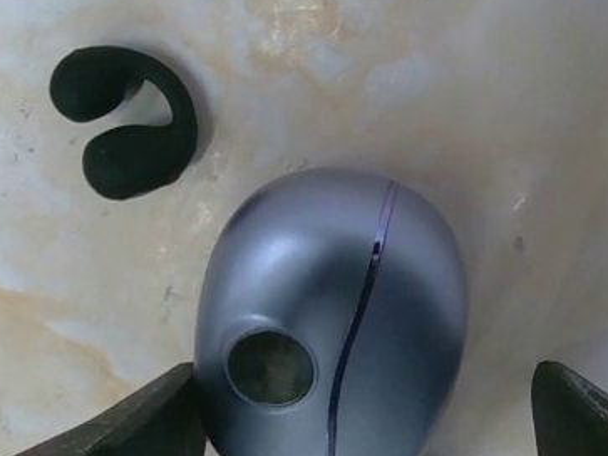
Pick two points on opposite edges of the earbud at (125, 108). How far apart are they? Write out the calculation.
Actual size ≈ 2.6 cm
Edge pixels: (99, 47), (160, 187)
Size in pixels = √((160 − 99)² + (187 − 47)²) = 153 px
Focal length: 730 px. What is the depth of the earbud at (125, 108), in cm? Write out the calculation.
Depth = focal length × actual size ÷ size in pixels = 730 × 2.6 ÷ 153 = 12.4 cm
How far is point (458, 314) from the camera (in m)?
0.13
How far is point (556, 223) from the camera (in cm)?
13.9
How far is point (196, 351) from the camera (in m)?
0.13
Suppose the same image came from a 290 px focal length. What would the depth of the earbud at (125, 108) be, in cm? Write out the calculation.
Depth = focal length × actual size ÷ size in pixels = 290 × 2.6 ÷ 153 = 4.9 cm
